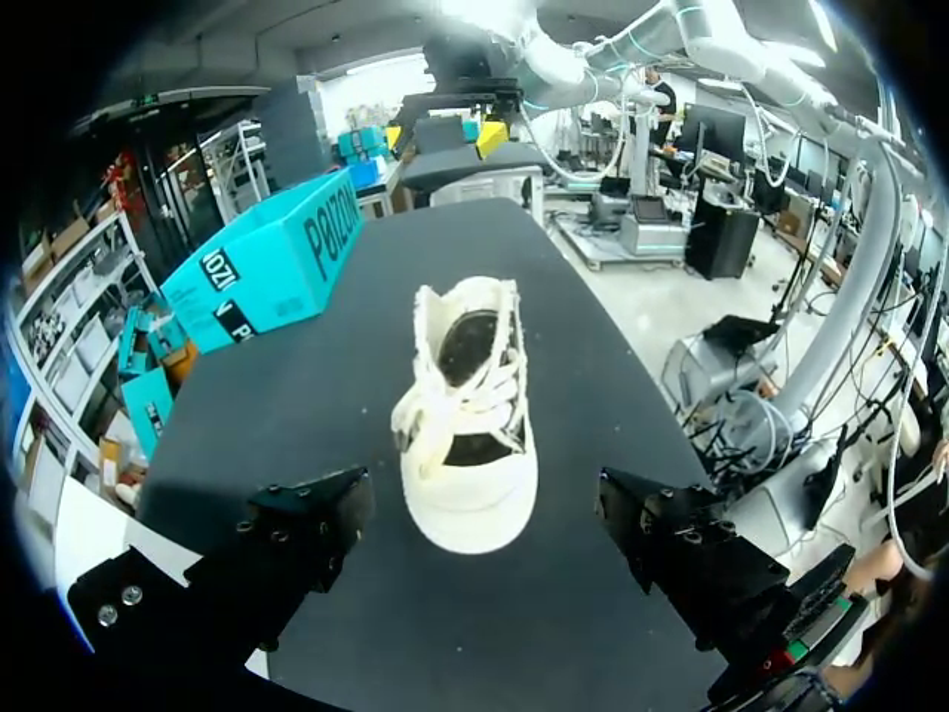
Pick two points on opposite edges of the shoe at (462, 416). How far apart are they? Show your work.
Real size ≈ 9.6 cm
Edge pixels: (390, 424), (529, 410)
Apparent size = √((529 - 390)² + (424 - 410)²) = 140 px
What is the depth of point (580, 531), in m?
0.193
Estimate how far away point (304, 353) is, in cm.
35.5
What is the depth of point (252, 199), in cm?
271.1
